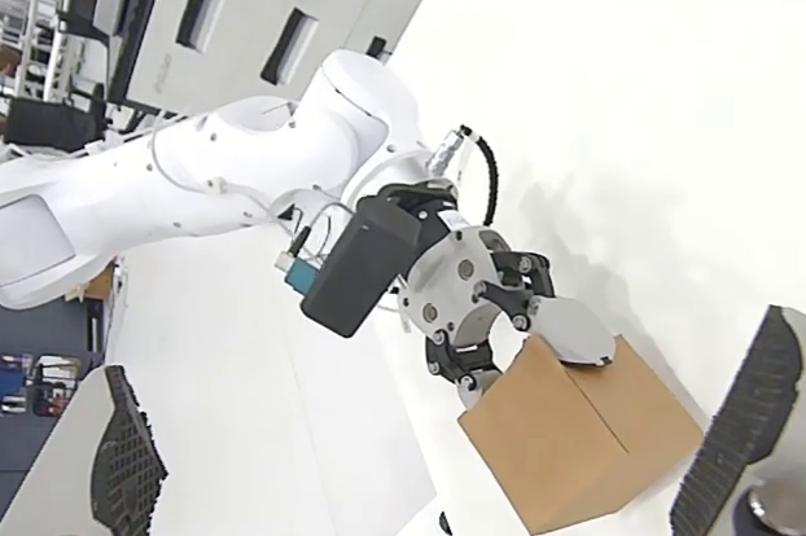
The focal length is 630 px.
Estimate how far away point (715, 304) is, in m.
0.38
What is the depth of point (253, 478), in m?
2.45
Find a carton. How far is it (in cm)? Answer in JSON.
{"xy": [581, 448], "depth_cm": 31.9}
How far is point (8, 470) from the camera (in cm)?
379.1
